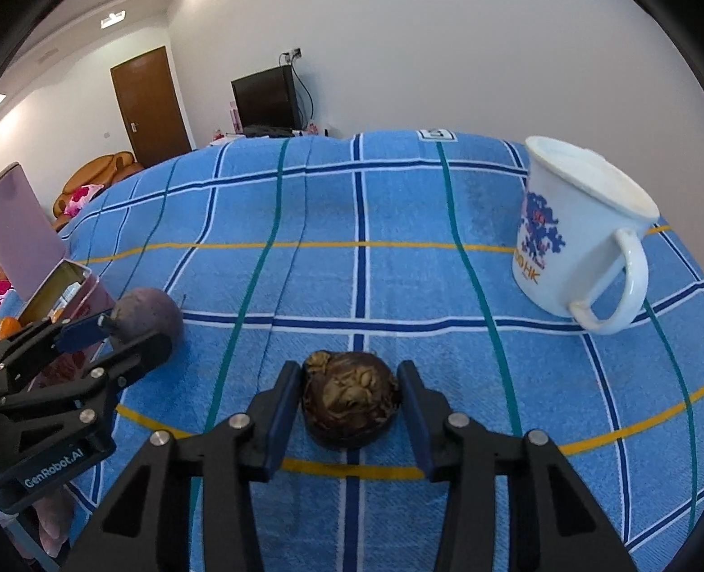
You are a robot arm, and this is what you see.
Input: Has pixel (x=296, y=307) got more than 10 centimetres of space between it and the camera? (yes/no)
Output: yes
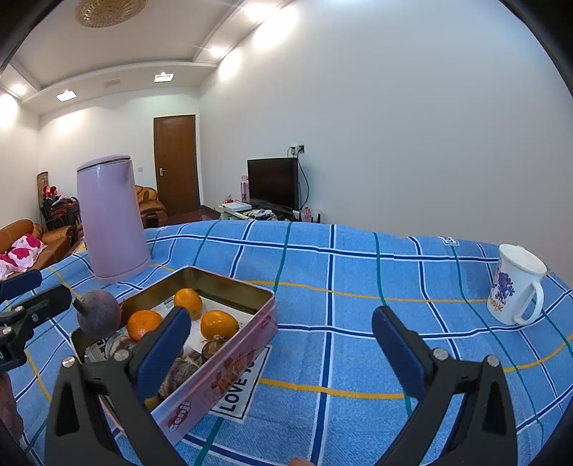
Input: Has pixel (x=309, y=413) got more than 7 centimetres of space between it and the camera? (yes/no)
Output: yes
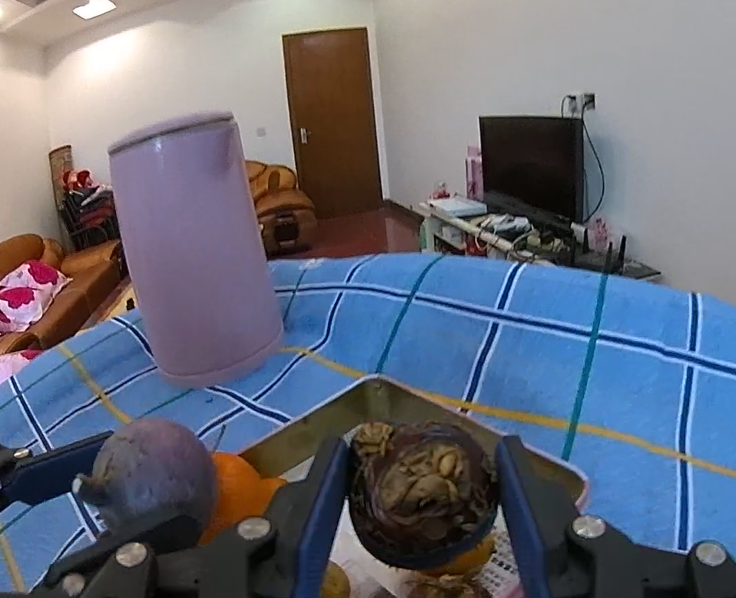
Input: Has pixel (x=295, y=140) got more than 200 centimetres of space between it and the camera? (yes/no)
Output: yes
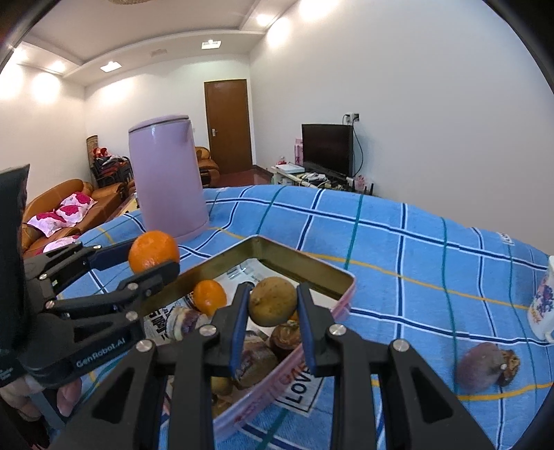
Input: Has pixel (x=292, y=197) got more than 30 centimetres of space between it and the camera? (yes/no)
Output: yes
